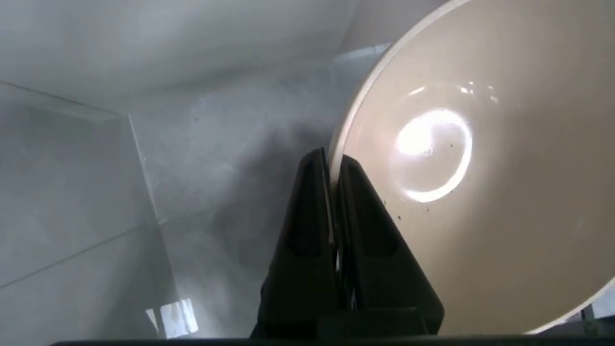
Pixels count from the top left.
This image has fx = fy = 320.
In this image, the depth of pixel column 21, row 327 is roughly 35.2 centimeters.
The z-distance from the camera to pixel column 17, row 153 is 37.9 centimeters.
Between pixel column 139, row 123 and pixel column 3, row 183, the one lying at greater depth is pixel column 139, row 123.
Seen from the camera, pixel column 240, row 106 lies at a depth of 68.2 centimeters.
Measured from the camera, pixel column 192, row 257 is 69.2 centimeters away.
